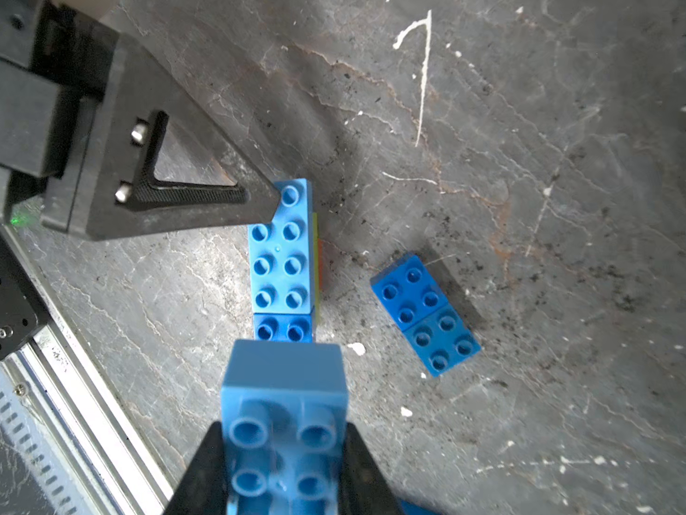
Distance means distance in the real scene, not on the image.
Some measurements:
distance the point at x=505, y=0 to the point at x=175, y=289: 0.267 m
the point at x=554, y=207 camera range: 0.205 m
depth to the point at x=218, y=326: 0.224 m
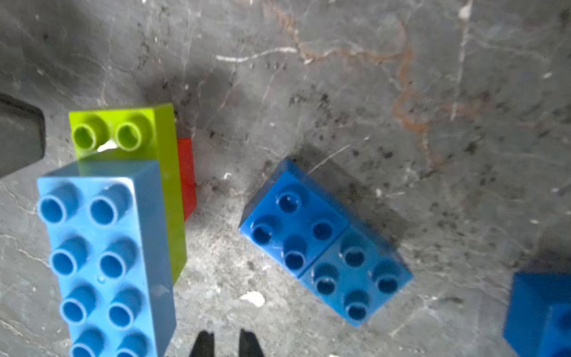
distance the point at x=269, y=212 to the point at x=314, y=236: 0.019 m
the point at x=365, y=284 camera range: 0.131 m
depth to the point at x=119, y=279: 0.086 m
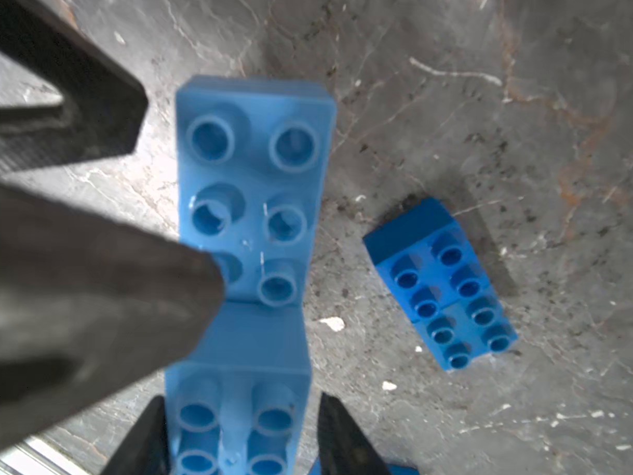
distance the point at x=164, y=130 to the point at x=404, y=335: 0.141 m
the point at x=404, y=335 camera range: 0.183 m
depth to the point at x=164, y=130: 0.118 m
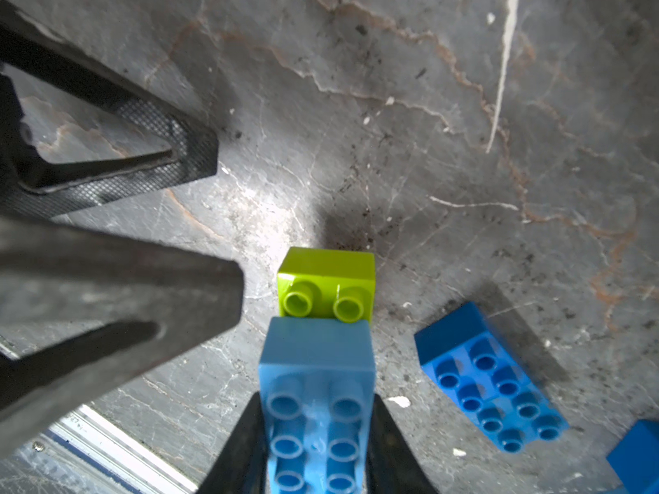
distance the point at x=395, y=168 to the point at x=197, y=17: 0.085 m
the point at x=193, y=440 camera range: 0.201 m
depth to the point at x=197, y=17: 0.095 m
